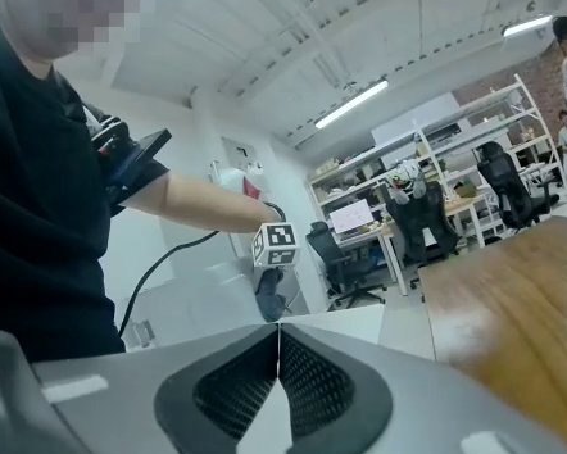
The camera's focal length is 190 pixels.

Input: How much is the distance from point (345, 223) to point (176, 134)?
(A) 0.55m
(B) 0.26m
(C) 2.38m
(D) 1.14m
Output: C
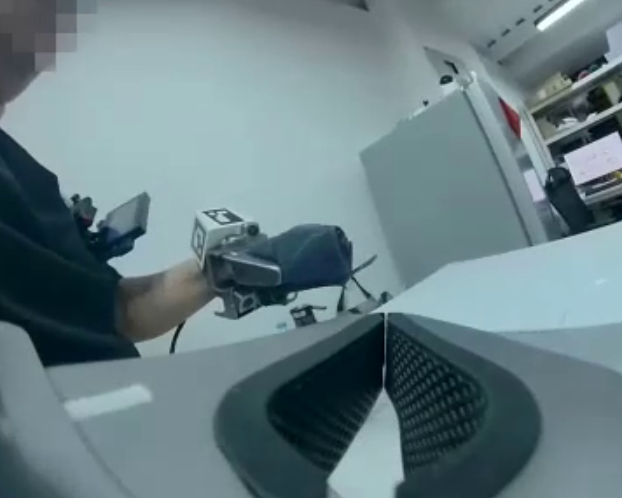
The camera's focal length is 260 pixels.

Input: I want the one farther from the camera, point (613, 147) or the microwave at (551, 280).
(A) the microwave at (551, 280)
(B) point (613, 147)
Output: B
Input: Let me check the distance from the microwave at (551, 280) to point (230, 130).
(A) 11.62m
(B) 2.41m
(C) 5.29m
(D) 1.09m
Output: D
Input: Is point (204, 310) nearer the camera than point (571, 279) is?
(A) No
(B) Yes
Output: A
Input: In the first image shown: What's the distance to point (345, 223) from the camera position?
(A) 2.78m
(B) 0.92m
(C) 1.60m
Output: A
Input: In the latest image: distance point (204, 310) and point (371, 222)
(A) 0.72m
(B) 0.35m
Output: A
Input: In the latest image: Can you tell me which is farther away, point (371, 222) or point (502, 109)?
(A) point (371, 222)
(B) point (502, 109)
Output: A
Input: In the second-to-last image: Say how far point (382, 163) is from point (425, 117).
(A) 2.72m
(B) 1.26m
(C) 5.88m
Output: B
